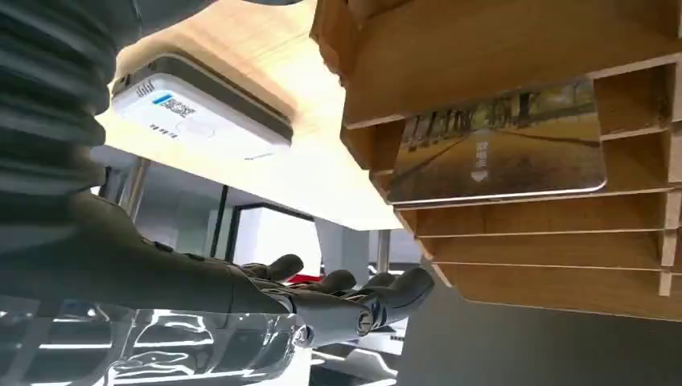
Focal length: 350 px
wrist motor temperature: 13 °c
From where this photo was taken, how far away is the glossy landscape-print card at [500, 145]? Reply in plain English.
Answer: It's 9.0 cm away.
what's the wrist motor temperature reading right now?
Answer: 13 °c
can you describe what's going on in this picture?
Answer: a dark robotic hand reaches in from the left, palm open, near a pale wooden tabletop. a white and grey device with a qr code sits on the table, and a wooden slotted rack on the right holds a card with a scenic print. the view is tilted, with what looks like an indoor room behind.
I'd like the distance from the camera to the reader at [197, 112]. Reply in plain English.
Answer: That's 24.0 cm.
From where the camera sits, does the spot at [223, 48] lie nearer than the spot at [499, 250]? (yes/no)
Answer: No.
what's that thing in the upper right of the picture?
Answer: it's a wooden rack with stepped slots, holding a printed card.
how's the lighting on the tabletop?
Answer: it's very bright, with part of the tabletop washed out nearly to white.
